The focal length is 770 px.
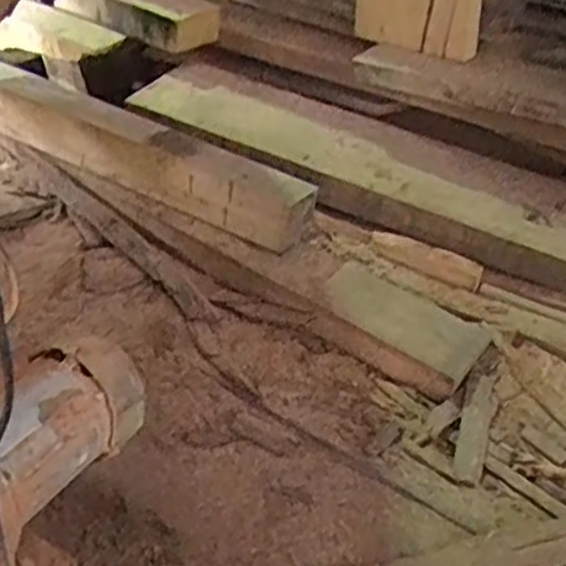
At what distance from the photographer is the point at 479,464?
1.116 m

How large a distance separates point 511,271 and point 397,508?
54.2cm

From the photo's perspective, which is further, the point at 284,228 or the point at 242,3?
the point at 242,3

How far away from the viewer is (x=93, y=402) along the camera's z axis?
78.0 cm

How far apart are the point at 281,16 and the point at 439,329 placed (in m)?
1.119

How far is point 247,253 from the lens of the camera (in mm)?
1406

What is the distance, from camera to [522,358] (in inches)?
50.86

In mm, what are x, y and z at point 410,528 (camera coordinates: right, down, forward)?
(173, 334, 1046)

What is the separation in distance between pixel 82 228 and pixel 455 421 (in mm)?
803

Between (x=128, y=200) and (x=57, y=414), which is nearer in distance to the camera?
(x=57, y=414)

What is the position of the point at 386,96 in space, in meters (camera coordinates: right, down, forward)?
(0.225, -0.404, 1.660)

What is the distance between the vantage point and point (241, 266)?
1409 mm

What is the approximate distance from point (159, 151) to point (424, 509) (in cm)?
85.0

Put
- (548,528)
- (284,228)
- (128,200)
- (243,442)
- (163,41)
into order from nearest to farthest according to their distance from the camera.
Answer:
(548,528) → (243,442) → (284,228) → (128,200) → (163,41)

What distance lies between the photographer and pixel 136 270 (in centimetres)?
143.8

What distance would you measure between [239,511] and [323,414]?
0.688ft

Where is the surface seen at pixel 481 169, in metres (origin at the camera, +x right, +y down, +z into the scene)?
(0.422, -0.241, 1.623)

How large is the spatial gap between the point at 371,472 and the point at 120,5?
130.4 centimetres

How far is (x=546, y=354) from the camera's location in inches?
51.18

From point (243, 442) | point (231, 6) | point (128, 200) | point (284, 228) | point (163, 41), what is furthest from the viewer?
point (231, 6)

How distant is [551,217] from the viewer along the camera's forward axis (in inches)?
59.95

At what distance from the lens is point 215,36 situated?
202.4cm

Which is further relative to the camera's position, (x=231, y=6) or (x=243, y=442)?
(x=231, y=6)
